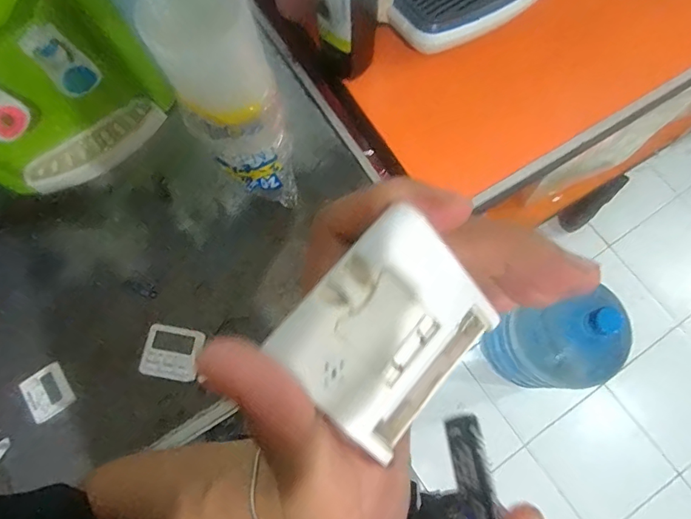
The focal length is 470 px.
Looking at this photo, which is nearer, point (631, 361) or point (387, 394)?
point (387, 394)

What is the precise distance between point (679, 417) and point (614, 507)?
437 mm

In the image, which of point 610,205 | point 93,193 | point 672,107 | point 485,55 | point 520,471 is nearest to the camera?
point 93,193

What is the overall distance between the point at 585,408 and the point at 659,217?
2.281ft

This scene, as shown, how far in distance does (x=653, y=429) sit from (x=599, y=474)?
1.149ft

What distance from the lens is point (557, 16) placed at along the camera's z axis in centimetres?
77.3

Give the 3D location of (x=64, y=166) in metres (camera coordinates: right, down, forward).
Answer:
(-0.407, -0.135, 0.676)

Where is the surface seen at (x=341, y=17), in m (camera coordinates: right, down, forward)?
(-0.004, -0.304, 0.591)

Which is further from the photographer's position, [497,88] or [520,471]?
[520,471]

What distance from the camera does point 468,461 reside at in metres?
0.124

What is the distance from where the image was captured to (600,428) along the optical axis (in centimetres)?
135.3

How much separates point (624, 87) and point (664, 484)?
1124 millimetres

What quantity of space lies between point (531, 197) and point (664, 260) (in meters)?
0.639

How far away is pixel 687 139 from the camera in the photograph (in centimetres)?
151.8

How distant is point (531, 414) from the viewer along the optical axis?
1.389 m

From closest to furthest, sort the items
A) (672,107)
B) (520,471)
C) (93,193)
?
(93,193) < (672,107) < (520,471)

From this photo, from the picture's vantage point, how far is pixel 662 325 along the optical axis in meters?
1.438

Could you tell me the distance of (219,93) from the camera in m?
0.450

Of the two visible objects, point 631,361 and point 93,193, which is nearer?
point 93,193

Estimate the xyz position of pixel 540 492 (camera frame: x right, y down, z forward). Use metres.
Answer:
(0.551, 0.659, 1.312)

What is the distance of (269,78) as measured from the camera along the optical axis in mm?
459

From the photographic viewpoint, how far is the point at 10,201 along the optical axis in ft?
2.218

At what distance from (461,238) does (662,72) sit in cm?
83.9
